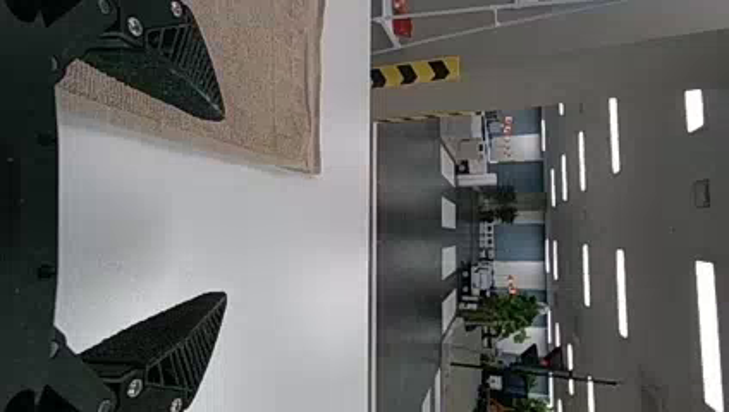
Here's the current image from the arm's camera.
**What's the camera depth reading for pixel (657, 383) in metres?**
4.22 meters

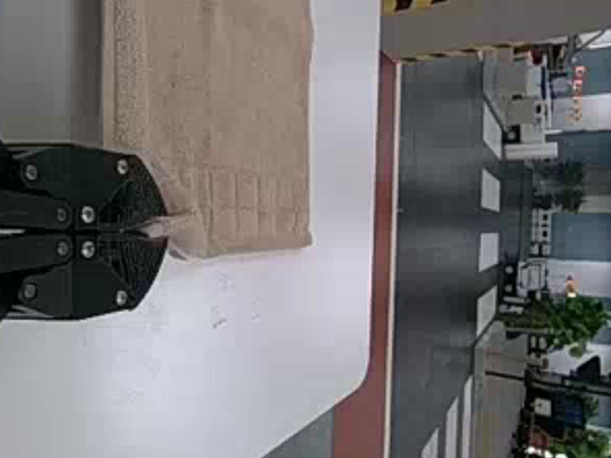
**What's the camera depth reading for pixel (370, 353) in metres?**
2.91 meters

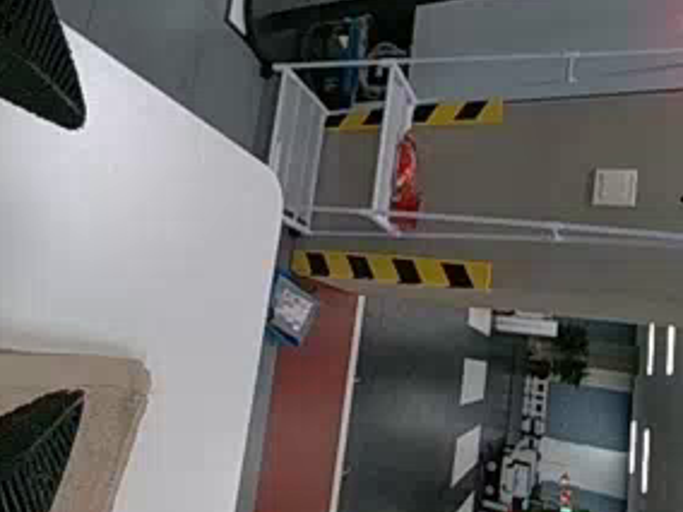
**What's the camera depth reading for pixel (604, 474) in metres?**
13.41 meters

